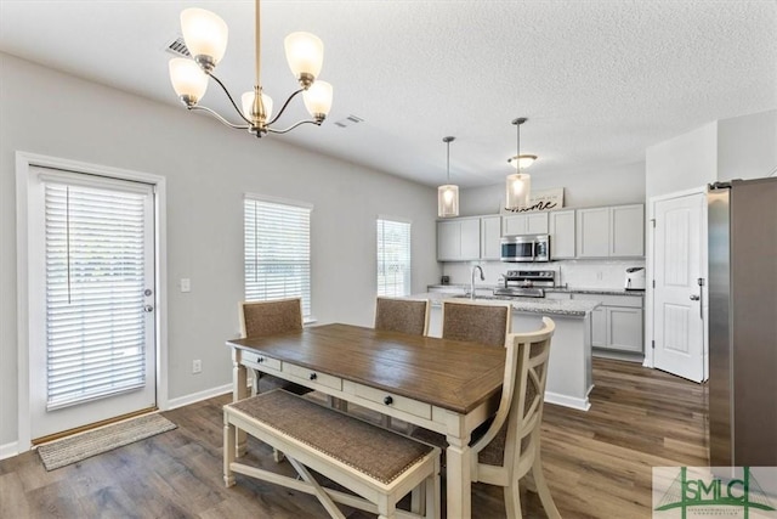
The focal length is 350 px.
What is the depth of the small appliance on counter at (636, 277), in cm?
482.0
